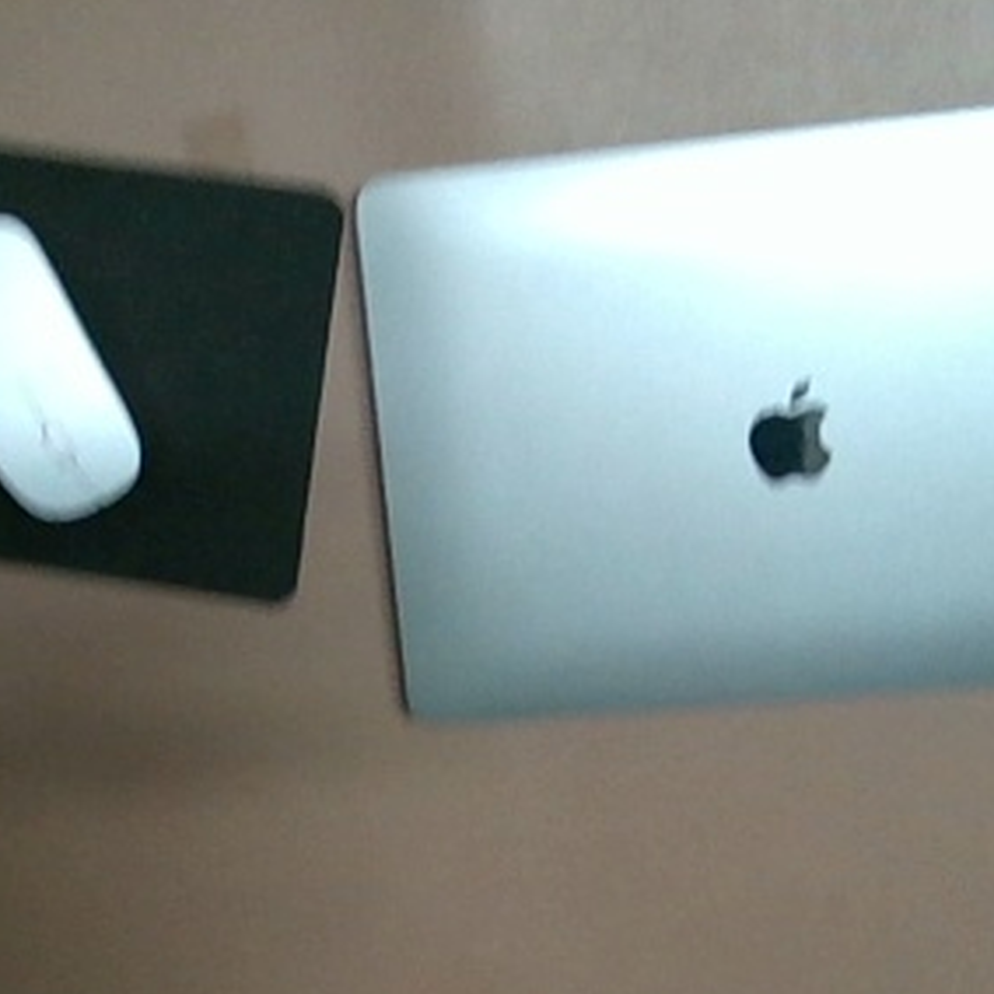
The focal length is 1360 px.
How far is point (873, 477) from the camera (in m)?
0.504
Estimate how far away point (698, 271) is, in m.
0.489
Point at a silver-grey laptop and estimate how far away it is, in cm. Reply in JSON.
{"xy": [810, 411], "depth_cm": 49.9}
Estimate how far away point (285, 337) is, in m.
0.516
